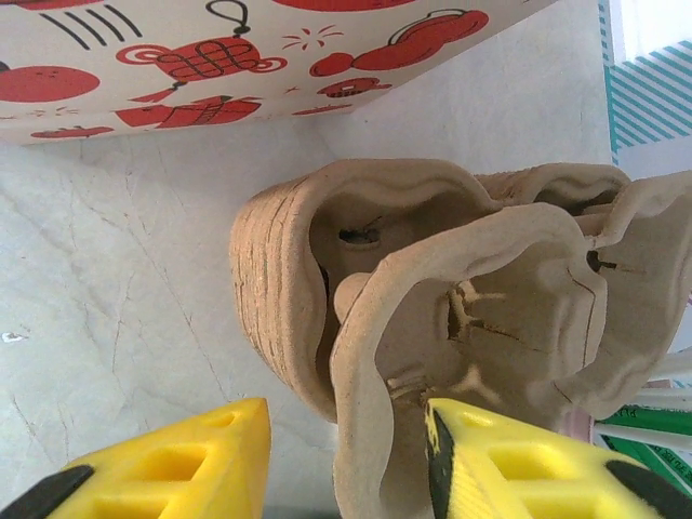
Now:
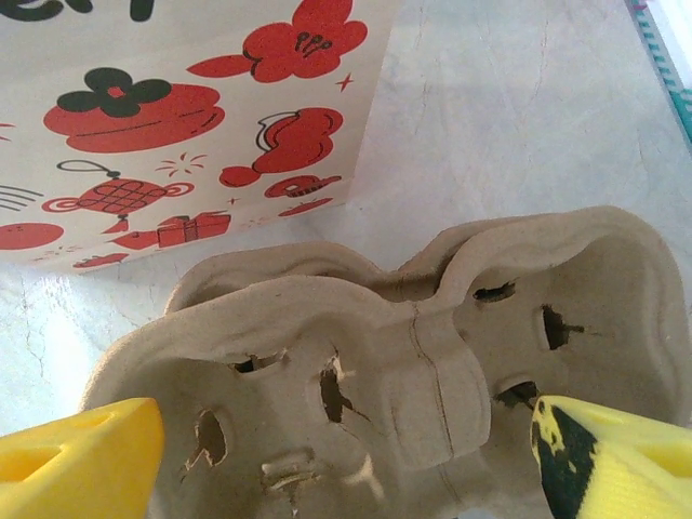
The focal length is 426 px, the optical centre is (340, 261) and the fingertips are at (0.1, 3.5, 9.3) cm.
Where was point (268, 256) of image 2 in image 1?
[403, 169]
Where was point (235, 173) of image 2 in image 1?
[333, 61]
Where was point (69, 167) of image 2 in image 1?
[218, 8]
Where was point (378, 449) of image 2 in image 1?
[517, 363]
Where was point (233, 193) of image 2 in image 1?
[303, 81]
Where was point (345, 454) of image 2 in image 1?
[447, 367]
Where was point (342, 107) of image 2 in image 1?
[494, 21]
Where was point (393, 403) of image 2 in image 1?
[561, 325]
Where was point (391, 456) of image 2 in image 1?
[542, 369]
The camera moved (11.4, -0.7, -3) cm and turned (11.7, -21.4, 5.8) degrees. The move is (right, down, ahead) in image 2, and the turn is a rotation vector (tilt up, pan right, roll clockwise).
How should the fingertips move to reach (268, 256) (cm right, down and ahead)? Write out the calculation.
Same point in image 1: (403, 169)
Lens distortion: small
With the camera's turn undone = (403, 169) rotated by (-11.7, 21.4, -5.8) degrees = (573, 237)
Shift in x = 573 - 268 = 305 px
Pixels from centre = 573 - 340 = 233 px
Depth = (focal length × move right - pixels from centre × move ahead) / shift = (426 × 11.4 - 233 × (-3)) / 305 = (4856.4 - (-699)) / 305 = 5555.4 / 305 = 18.2 cm
Right of the camera = (x - centre x) × depth / focal length = (268 - 340) × 18.2 / 426 = -3.1 cm
Down from the camera = (y - centre y) × depth / focal length = (256 - 261) × 18.2 / 426 = -0.2 cm
Offset = (right, down, depth) - fingertips = (-3.1, -0.2, 18.2) - (0.1, 3.5, 9.3) = (-3.2, -3.7, 8.9) cm
Would closing now pinch that exact spot? no
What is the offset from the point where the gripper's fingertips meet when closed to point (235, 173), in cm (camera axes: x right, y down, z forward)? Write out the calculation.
Same point in image 1: (333, 61)
Lens distortion: small
With the camera's turn undone = (333, 61) rotated by (-11.7, 21.4, -5.8) degrees = (477, 145)
Shift in x = 477 - 235 = 242 px
Pixels from centre = 477 - 340 = 137 px
Depth = (focal length × move right - pixels from centre × move ahead) / shift = (426 × 11.4 - 137 × (-3)) / 242 = (4856.4 - (-411)) / 242 = 5267.4 / 242 = 21.8 cm
Right of the camera = (x - centre x) × depth / focal length = (235 - 340) × 21.8 / 426 = -5.4 cm
Down from the camera = (y - centre y) × depth / focal length = (173 - 261) × 21.8 / 426 = -4.5 cm
Offset = (right, down, depth) - fingertips = (-5.4, -4.5, 21.8) - (0.1, 3.5, 9.3) = (-5.5, -8.0, 12.5) cm
Would closing now pinch that exact spot? no
